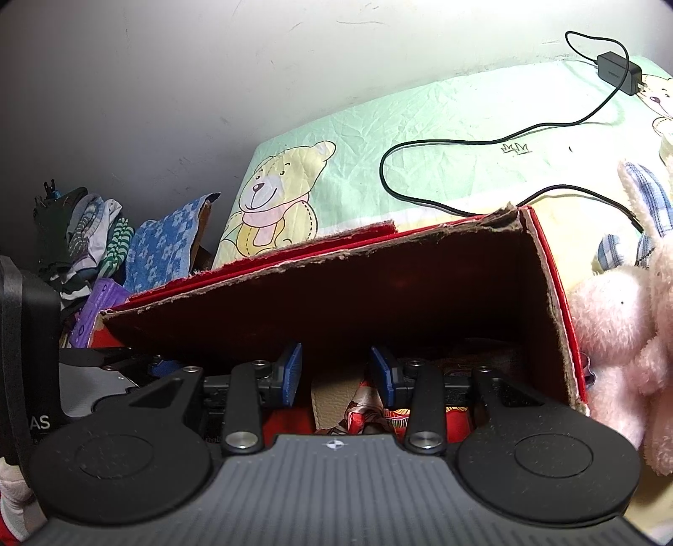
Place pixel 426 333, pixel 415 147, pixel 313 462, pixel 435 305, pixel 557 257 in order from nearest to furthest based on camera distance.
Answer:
pixel 313 462, pixel 435 305, pixel 426 333, pixel 557 257, pixel 415 147

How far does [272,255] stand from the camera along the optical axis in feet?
0.470

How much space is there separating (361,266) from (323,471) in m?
0.093

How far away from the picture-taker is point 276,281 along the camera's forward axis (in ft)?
0.472

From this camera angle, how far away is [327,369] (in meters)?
0.211

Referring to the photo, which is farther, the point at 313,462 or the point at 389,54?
the point at 389,54

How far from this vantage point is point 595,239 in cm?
19.2

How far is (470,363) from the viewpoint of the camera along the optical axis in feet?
0.522

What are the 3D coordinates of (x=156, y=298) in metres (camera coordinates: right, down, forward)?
(-0.116, 0.017, 0.177)

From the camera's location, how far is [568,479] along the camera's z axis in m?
0.034

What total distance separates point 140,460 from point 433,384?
7.7cm

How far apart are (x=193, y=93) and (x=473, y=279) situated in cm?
53.5

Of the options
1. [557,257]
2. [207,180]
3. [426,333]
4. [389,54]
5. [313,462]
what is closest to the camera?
[313,462]

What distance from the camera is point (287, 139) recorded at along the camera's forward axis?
1.585ft

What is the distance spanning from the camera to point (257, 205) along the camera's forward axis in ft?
1.368

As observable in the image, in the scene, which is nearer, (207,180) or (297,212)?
(297,212)

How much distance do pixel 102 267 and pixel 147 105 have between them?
332mm

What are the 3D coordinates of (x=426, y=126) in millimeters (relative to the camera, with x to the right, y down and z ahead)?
(112, -185, 354)

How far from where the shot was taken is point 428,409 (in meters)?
0.068

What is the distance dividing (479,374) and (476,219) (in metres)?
0.057

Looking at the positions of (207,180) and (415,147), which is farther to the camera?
(207,180)

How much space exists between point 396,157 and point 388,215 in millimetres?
90

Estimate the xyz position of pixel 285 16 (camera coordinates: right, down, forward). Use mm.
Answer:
(-74, -366, 332)
